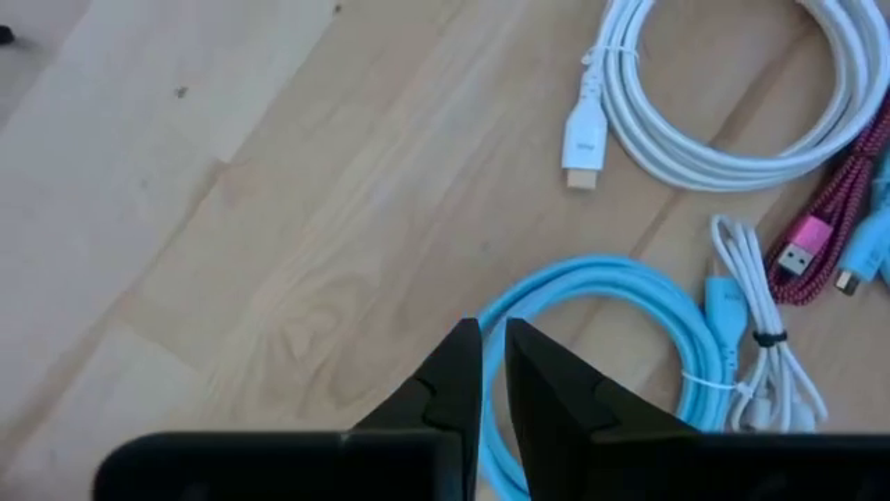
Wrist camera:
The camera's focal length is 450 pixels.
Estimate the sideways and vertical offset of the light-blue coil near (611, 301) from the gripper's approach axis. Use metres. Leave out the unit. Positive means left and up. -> -0.073, -0.046
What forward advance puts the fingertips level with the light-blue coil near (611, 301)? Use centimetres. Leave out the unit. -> 11.3
